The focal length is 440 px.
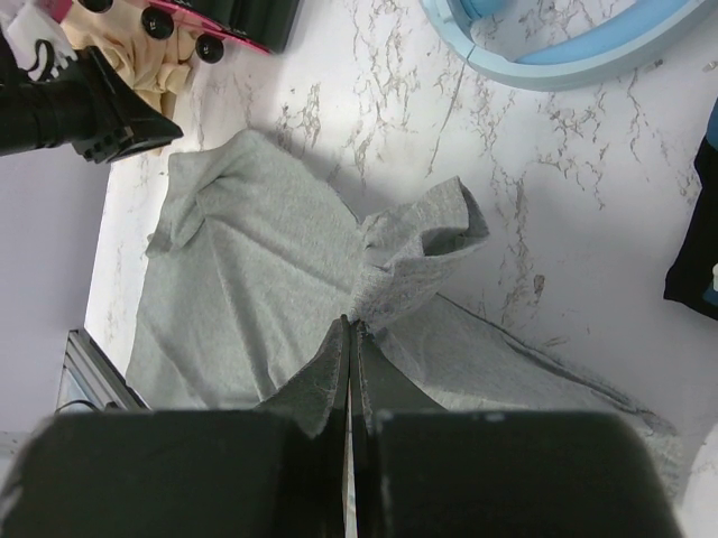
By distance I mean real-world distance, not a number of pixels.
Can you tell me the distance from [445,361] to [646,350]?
4.74 inches

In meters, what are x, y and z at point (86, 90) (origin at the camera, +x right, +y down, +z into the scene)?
(-0.261, -0.174, 0.419)

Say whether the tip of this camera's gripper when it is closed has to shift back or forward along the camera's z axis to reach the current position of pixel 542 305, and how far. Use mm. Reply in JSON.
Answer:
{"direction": "forward", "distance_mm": 144}

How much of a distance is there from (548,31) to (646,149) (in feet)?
0.344

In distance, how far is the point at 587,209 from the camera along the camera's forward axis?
10.88 inches

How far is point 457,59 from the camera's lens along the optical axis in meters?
0.334

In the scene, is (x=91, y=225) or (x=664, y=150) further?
(x=91, y=225)

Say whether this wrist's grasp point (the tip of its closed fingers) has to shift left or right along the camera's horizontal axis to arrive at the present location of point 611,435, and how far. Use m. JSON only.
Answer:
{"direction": "right", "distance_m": 0.021}

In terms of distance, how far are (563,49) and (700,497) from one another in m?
0.260

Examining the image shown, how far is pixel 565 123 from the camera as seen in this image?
11.22 inches

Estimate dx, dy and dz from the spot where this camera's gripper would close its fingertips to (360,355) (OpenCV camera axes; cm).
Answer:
(0.3, 0.1, -3.9)

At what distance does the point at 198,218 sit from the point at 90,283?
418 millimetres

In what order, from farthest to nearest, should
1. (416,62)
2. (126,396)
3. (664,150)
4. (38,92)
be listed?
(126,396) → (38,92) → (416,62) → (664,150)

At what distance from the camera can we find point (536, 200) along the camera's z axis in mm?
296

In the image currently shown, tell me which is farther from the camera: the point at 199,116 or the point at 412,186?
the point at 199,116

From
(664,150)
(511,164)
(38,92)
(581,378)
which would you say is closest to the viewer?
(664,150)

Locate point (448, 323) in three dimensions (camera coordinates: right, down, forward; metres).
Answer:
(0.066, 0.039, 0.319)

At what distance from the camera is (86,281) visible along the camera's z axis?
2.687 ft

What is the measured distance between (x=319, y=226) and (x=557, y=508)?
1.304 feet

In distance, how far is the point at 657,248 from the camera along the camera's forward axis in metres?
0.253

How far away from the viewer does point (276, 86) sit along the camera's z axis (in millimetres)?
462

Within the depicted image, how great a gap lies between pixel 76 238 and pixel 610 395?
2.765 feet

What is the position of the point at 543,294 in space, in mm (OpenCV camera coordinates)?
(125, 16, 293)

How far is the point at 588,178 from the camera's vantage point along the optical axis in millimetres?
276

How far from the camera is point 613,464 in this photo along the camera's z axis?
31 mm

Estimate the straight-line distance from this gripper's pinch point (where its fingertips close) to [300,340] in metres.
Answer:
0.295
